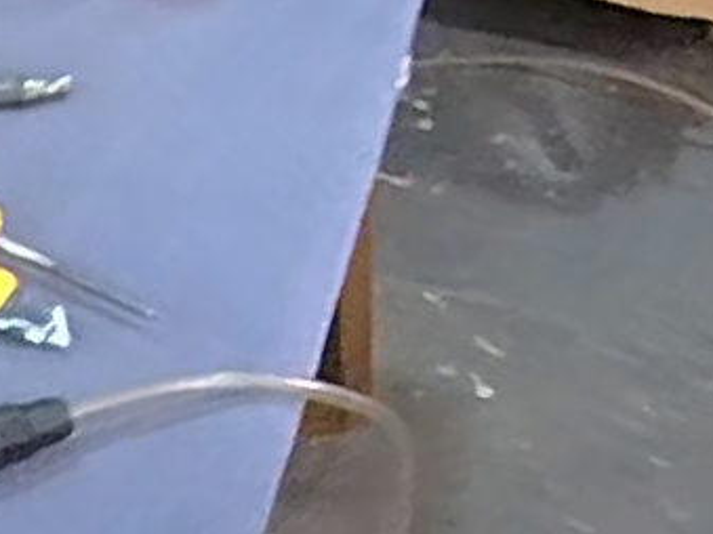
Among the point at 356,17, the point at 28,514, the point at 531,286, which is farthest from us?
the point at 531,286

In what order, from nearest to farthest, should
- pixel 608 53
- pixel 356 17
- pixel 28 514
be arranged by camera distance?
pixel 28 514
pixel 356 17
pixel 608 53

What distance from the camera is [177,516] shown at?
51.3cm

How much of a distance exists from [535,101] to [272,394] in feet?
4.630

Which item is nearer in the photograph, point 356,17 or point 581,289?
point 356,17

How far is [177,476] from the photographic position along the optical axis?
0.516m

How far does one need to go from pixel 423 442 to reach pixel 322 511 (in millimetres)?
158

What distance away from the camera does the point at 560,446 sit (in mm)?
1478

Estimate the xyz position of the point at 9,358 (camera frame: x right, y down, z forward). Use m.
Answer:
(-0.146, 0.038, 0.534)

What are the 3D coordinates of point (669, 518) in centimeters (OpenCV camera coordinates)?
(33.7, 27.3, 143.6)

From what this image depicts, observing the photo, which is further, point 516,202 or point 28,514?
point 516,202

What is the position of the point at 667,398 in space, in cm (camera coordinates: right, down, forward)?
(35.7, 15.4, 154.9)

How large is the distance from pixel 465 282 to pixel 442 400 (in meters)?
0.228

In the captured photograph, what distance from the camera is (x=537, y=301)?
1671 mm

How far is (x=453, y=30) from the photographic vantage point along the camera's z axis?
196.2cm

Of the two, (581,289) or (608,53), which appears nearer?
(581,289)

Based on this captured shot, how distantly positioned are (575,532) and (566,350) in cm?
29.4

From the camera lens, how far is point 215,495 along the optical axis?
1.713ft

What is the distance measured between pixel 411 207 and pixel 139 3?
1037 mm

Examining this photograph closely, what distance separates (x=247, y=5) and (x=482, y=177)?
3.584 ft

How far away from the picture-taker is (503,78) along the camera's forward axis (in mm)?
1930

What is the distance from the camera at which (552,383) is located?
153.4cm

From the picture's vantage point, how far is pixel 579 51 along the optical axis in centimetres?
192.6
